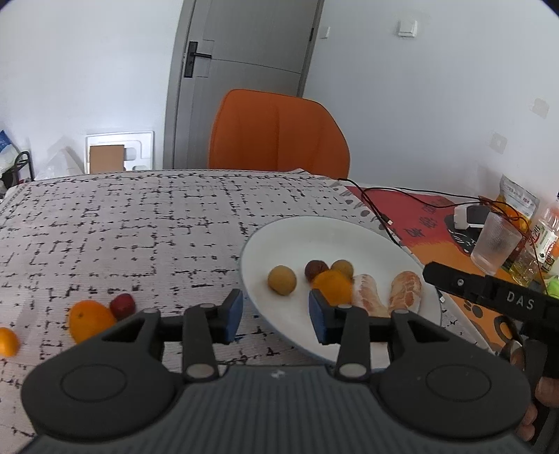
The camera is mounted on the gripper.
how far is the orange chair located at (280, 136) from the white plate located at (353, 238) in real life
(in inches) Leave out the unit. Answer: 22.2
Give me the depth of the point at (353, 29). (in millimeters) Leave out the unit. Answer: 1043
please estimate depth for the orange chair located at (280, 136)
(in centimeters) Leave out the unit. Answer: 77.3
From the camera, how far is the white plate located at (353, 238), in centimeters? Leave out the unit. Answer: 30.9
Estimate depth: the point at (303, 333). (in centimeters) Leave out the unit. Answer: 20.8
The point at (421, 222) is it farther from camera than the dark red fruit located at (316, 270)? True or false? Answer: True
